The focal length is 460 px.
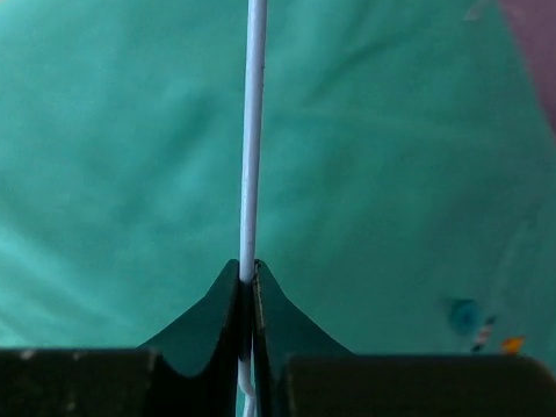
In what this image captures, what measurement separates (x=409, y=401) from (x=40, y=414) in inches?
1.03

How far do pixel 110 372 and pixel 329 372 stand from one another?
0.02 metres

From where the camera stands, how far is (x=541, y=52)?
12.35 inches

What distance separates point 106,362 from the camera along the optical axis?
3.4cm

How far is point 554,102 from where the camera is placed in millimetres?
325

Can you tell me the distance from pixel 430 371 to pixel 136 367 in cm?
2.2

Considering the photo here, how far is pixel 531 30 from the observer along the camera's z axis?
0.31 metres

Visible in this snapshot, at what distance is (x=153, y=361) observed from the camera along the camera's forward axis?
0.111ft

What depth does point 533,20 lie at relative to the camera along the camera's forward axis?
308mm

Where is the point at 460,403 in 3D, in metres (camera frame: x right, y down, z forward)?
(0.013, 0.014, 0.033)

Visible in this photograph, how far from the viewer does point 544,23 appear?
0.31 m

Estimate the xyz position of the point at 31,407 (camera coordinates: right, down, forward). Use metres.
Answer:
(-0.018, 0.014, 0.031)

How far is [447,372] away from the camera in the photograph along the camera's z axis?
0.03 m

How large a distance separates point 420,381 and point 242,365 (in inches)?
3.43

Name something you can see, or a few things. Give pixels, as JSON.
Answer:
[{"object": "blue hanger", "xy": [251, 108]}]
